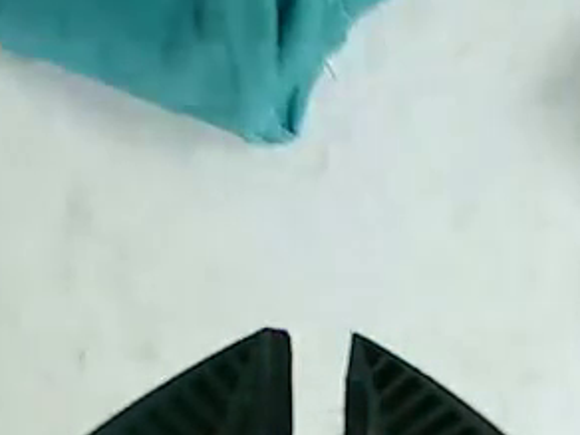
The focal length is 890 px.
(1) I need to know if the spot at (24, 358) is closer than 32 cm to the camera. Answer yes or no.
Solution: Yes.
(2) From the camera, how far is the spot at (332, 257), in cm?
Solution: 23.7 cm.
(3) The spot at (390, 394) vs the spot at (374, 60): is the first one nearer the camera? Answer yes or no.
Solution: Yes.
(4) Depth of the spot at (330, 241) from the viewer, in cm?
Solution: 23.6 cm.
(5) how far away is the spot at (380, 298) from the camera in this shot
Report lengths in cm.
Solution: 23.9 cm.
